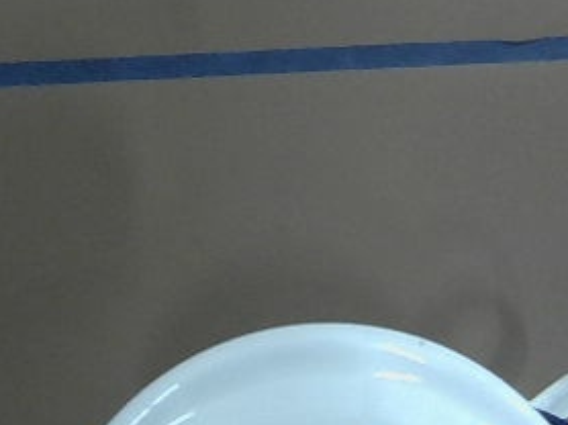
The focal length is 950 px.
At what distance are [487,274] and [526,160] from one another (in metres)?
0.049

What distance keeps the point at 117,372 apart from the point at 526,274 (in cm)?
16.8

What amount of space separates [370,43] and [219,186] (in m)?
0.085

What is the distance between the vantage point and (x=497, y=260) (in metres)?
0.386

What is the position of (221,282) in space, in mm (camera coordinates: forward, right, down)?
(380, -25, 28)

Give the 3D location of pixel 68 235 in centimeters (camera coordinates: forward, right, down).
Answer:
(37.8, -8.6, 0.9)

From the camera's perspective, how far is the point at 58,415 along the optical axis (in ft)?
1.232

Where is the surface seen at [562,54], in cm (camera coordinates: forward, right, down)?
(39.0, 11.4, -6.5)

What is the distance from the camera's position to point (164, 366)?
1.241ft

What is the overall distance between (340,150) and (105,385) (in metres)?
0.132

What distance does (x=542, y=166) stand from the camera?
1.272ft

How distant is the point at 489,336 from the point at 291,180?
0.332 feet

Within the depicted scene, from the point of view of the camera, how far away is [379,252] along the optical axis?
1.259 feet

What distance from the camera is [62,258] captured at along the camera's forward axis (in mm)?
378

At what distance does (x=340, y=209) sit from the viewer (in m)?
0.384

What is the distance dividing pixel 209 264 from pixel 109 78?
85 millimetres

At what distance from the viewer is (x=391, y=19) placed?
387 mm

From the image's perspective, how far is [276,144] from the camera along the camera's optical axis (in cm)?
38.3
